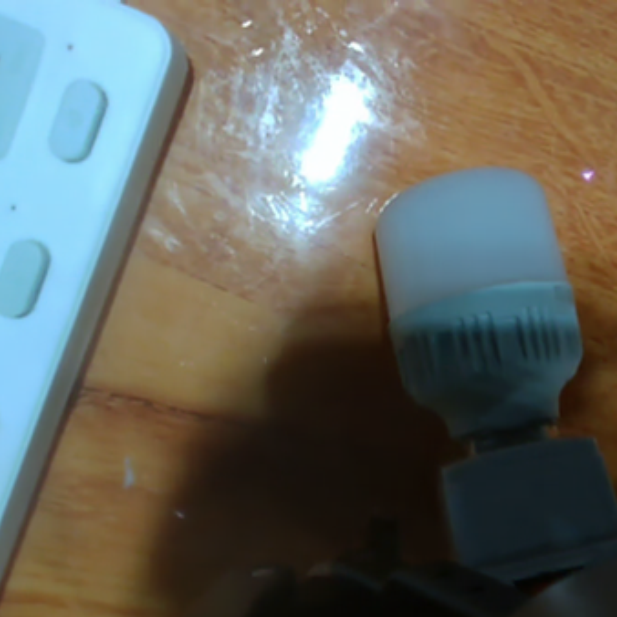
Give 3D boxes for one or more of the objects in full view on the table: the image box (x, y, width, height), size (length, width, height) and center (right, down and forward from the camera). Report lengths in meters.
white light bulb: [376, 168, 192, 151], [0.044, 0.031, 0.051], [0.039, -0.020, 0.221] m

